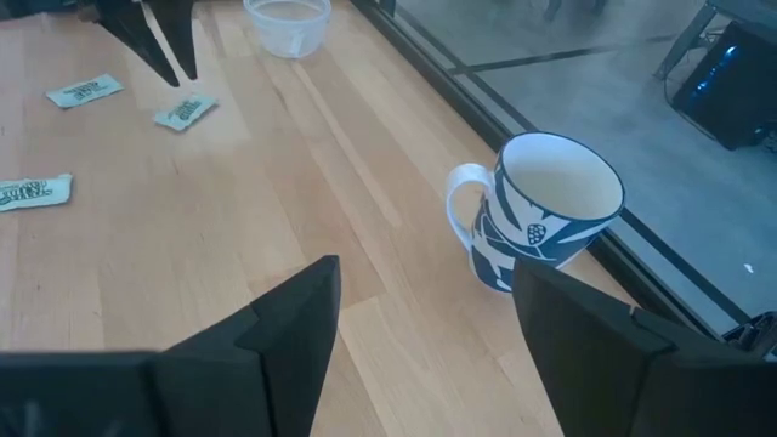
Find the left/right offset of the green packet located at x=28, y=193 relative to the tips of the gripper.

left 30.0cm

What's the along-axis gap between the gripper tips and the green packet located at x=28, y=193?

20.3cm

Under 10cm from my fingertips to the blue-and-white mug? (yes/no)

no

